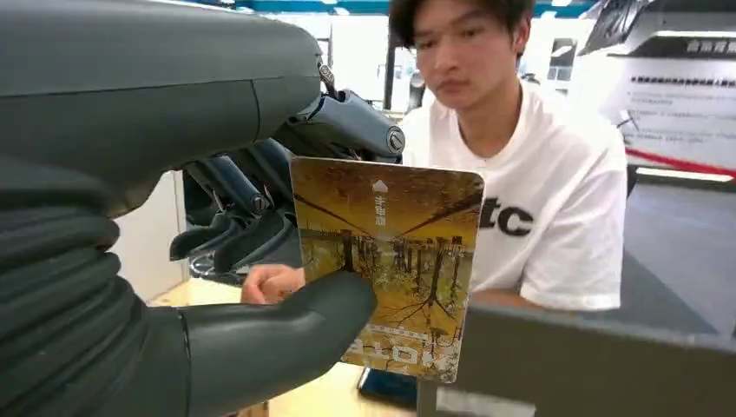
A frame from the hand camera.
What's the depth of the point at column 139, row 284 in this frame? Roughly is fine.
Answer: Roughly 0.57 m
